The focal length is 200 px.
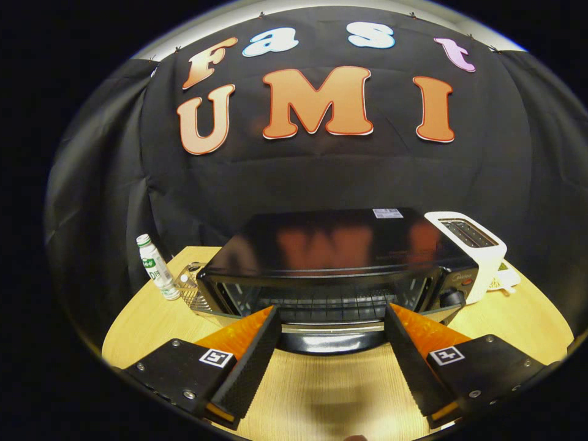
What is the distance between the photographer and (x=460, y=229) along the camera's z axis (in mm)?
289

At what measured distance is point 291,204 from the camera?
0.665 meters

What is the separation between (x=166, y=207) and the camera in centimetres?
83.5

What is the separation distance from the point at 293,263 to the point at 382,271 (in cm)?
8.9

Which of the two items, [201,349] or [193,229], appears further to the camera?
[193,229]

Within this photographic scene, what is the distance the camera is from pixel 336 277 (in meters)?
0.171

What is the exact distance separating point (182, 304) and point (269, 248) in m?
0.340

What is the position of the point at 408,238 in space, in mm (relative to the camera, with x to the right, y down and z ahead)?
(138, 25, 216)

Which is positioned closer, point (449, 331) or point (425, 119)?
point (449, 331)

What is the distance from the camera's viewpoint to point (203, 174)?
0.712m

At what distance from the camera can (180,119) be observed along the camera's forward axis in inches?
25.23

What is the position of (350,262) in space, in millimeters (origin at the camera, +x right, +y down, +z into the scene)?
(55, 48, 188)

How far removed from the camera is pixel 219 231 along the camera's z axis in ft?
2.633

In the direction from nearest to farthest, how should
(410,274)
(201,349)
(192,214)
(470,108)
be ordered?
(201,349) < (410,274) < (470,108) < (192,214)

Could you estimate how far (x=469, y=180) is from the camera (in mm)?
495

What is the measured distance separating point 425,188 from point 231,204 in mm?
688

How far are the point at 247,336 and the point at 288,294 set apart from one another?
0.783 ft
